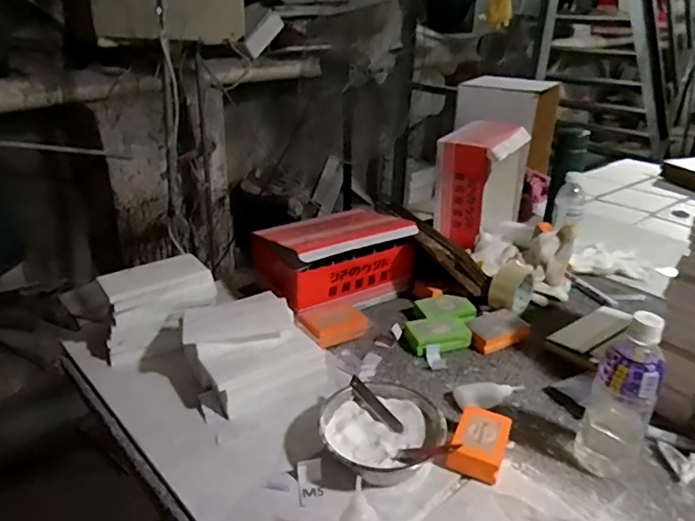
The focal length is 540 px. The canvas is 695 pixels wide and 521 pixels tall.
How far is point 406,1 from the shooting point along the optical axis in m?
2.33

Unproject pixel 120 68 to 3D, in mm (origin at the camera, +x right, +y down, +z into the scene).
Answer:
(-690, -583, 1641)

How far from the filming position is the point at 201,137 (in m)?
1.80

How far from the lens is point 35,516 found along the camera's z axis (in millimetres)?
1608

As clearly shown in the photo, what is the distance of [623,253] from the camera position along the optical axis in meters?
1.11

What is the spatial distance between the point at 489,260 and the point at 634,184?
1328mm

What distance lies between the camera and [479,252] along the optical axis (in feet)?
3.53

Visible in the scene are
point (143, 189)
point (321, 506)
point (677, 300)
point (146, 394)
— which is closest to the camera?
point (321, 506)

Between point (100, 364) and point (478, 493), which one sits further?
point (100, 364)

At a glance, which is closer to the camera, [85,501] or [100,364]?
[100,364]

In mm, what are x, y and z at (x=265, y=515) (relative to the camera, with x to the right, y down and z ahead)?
(-88, 273, 583)

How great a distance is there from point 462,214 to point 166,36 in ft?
2.49

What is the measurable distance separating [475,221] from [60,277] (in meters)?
1.87

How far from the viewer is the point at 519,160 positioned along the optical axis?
1183 millimetres

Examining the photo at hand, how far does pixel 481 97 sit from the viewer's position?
1202 mm

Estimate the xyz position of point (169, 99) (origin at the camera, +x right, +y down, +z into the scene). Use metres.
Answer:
(-0.426, -0.386, 1.296)

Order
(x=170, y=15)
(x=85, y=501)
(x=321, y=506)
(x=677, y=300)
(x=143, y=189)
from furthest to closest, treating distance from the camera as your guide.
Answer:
(x=143, y=189), (x=85, y=501), (x=170, y=15), (x=677, y=300), (x=321, y=506)

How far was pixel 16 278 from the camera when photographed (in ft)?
6.97

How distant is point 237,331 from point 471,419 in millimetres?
335

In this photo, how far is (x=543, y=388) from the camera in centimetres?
78.1

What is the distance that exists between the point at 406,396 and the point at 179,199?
5.052 ft

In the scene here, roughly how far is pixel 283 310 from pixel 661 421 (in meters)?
0.53

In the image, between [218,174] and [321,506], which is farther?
[218,174]
